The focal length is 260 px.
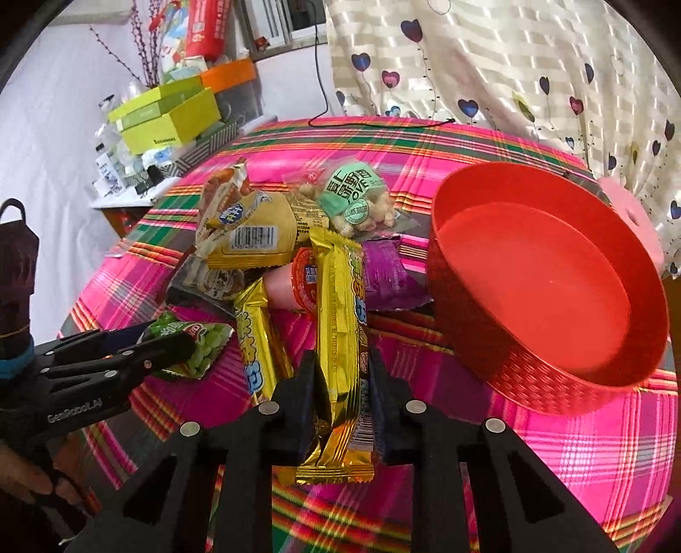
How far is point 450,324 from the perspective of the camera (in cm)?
13.9

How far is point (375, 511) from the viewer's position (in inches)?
3.91

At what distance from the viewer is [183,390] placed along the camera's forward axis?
15.7 cm

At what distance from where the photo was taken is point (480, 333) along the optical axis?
0.112m

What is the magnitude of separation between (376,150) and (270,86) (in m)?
0.574

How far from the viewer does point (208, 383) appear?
0.159 m

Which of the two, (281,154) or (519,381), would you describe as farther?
(281,154)

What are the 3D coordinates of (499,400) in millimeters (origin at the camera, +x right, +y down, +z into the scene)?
(94, 66, 124)

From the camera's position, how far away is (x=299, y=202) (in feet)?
0.632

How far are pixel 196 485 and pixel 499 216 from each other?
275mm

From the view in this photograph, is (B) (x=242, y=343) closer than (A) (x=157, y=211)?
Yes

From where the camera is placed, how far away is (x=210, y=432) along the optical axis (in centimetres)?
6.6

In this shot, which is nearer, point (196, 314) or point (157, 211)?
point (196, 314)

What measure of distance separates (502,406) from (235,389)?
0.552 ft

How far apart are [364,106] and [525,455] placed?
26.90 inches

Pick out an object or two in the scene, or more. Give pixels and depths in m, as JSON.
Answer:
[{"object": "purple packet", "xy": [387, 277], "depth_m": 0.159}, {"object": "round red basket", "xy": [532, 374], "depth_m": 0.092}, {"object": "long gold snack bar", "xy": [341, 306], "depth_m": 0.120}]

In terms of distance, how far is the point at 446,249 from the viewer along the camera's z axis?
0.193 m

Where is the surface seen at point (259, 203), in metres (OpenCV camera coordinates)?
(-0.057, -0.061, 0.173)
